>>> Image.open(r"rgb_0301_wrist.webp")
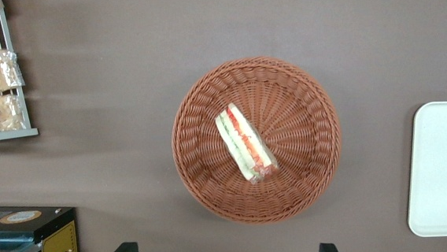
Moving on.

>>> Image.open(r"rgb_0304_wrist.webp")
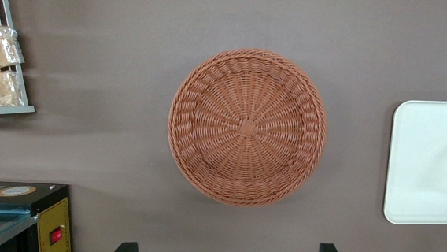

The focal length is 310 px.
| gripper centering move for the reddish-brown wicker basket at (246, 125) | 0 millimetres right / 26 millimetres up. |
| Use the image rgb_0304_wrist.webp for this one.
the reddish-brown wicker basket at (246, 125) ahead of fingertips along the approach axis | 449 millimetres. |
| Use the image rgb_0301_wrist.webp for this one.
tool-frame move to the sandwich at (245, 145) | 1 millimetre right / 5 millimetres up / 328 millimetres forward. |
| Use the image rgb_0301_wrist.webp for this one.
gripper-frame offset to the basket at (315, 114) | 124 millimetres right / 51 millimetres up / 395 millimetres forward. |
